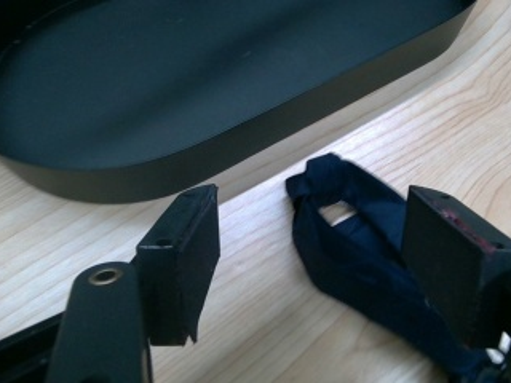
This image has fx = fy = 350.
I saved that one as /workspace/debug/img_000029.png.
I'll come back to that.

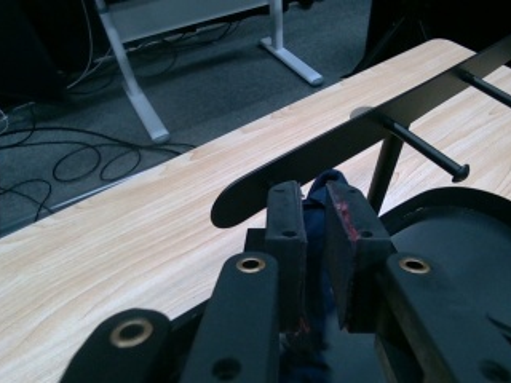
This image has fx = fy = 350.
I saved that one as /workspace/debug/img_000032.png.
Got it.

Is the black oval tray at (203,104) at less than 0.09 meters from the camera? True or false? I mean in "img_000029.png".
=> False.
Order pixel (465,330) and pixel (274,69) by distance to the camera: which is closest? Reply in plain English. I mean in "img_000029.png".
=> It looks like pixel (465,330) is nearer.
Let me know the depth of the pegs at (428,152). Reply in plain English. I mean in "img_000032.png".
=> Looks like 0.14 meters.
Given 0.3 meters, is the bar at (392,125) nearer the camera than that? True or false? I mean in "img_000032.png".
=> True.
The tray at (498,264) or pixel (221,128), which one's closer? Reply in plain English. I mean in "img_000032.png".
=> That's the tray at (498,264).
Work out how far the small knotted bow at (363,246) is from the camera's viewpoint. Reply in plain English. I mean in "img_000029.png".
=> Roughly 0.13 meters from the viewpoint.
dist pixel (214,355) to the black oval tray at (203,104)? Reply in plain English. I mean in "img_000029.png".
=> The distance is about 0.12 meters.
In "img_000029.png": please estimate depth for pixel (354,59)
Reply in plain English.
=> It's 0.19 meters away.
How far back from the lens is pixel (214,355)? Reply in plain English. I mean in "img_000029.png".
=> Pixel (214,355) sits about 0.13 meters away.
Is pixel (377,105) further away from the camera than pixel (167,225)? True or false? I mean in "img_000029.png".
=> True.
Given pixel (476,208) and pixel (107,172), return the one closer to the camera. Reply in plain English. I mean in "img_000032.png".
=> Pretty sure it's pixel (476,208).
